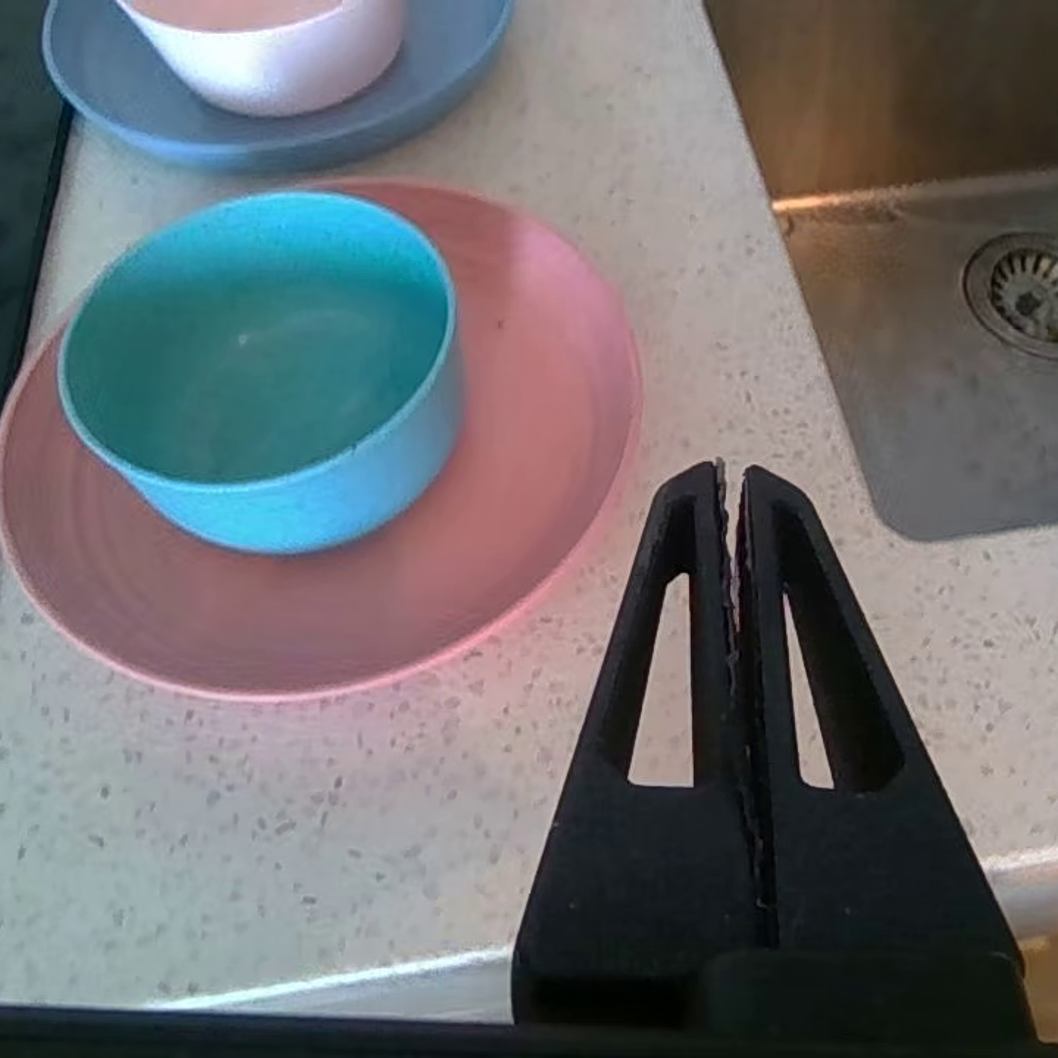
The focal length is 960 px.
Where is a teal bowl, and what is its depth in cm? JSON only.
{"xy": [266, 368], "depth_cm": 32.9}
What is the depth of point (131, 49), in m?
0.409
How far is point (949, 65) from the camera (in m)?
0.625
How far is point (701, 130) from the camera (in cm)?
41.3
